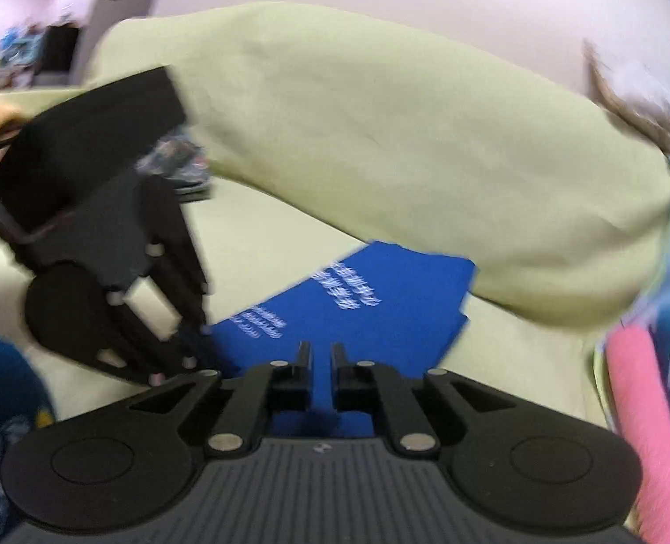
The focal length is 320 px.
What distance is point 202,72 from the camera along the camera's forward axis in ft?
2.335

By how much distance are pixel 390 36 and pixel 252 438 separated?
708mm

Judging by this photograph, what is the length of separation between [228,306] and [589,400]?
1.794 ft

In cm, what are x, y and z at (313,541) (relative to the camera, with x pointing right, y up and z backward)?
(-0.2, -3.7, -3.4)

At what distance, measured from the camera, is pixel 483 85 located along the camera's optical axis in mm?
492

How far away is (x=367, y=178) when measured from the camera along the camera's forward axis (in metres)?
0.625

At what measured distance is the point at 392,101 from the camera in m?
0.562

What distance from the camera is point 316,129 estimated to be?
0.641m

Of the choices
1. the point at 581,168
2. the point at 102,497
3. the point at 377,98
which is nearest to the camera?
the point at 102,497

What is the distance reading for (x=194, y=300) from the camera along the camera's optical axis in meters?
0.180

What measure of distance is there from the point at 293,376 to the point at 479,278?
56.4cm

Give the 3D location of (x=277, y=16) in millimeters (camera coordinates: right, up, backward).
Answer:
(-131, 619, -604)

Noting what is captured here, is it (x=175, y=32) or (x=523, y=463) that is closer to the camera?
(x=523, y=463)

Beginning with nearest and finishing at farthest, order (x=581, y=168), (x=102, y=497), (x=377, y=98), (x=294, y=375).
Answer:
(x=102, y=497) → (x=294, y=375) → (x=581, y=168) → (x=377, y=98)

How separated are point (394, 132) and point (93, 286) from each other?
582mm

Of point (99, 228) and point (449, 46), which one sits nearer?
point (99, 228)

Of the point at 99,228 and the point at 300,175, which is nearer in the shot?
the point at 99,228

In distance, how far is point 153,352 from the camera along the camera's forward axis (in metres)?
0.141

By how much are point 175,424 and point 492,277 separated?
617 mm

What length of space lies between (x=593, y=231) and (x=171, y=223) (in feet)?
2.111

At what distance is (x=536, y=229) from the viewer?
50.9 centimetres

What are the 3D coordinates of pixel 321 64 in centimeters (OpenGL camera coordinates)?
(-2.5, 44.1, -59.1)

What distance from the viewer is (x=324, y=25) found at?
57.0 centimetres
